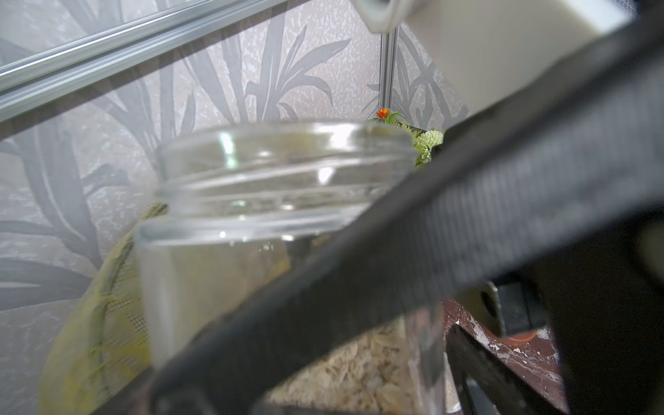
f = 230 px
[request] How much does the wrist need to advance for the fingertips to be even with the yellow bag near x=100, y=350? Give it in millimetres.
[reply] The yellow bag near x=100, y=350 is 39 millimetres ahead.
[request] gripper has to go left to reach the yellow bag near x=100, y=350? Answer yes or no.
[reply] yes
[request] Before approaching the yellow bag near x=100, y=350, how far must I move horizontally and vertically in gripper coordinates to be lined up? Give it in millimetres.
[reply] The gripper should go 159 millimetres to the left and 68 millimetres down.
